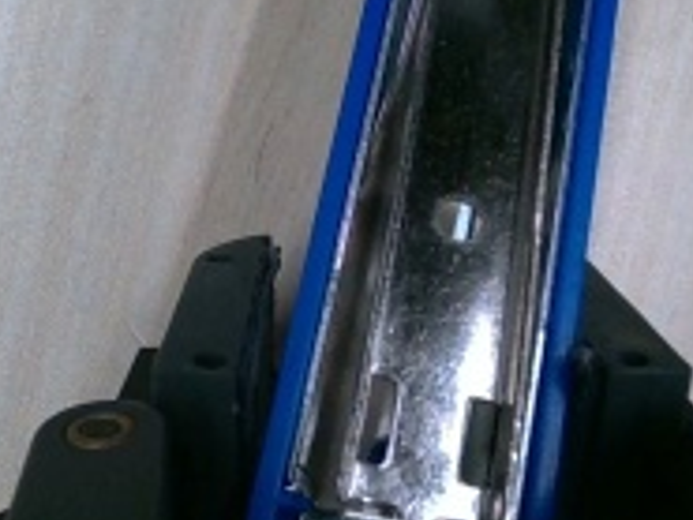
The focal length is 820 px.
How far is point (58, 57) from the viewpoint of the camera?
117 mm

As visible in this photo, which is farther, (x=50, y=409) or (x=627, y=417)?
(x=50, y=409)

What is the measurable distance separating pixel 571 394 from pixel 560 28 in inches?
1.38

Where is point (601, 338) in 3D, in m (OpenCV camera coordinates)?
(0.024, 0.007, 0.075)

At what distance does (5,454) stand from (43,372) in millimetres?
12

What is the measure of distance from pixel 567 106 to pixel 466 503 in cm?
3.7

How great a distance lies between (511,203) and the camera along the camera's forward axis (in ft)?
0.245

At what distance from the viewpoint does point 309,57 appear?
0.398 feet

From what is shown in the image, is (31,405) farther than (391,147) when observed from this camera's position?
Yes

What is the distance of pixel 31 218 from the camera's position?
11.4 cm

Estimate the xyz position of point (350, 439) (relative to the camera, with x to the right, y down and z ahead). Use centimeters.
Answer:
(0.0, 1.6, 7.0)

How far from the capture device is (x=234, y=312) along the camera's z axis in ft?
0.275

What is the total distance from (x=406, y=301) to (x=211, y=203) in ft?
0.170

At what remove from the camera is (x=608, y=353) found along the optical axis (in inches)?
2.84

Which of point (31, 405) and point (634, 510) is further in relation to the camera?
point (31, 405)

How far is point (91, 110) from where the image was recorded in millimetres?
117

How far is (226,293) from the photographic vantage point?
0.087 m

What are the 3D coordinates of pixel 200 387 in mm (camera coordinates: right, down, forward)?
(-13, 12, 73)

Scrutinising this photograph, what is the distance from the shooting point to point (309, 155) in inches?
4.69

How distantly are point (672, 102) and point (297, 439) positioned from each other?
0.088 meters
